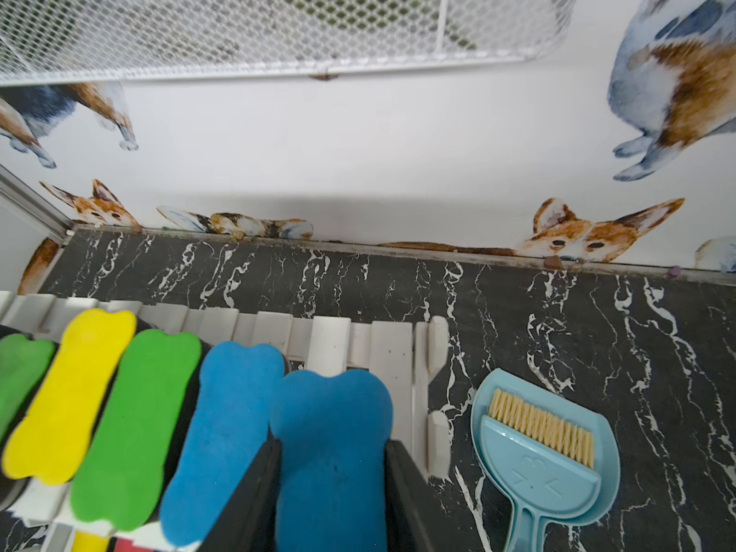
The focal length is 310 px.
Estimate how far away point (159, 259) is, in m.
0.569
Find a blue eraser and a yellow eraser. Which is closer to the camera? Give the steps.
Blue eraser: pixel (317, 478), depth ≈ 8.1 cm
Yellow eraser: pixel (48, 443), depth ≈ 13.3 cm
Compare the depths: 8.1 < 13.3
Closer: blue eraser
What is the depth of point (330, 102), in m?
0.346
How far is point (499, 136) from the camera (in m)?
0.339
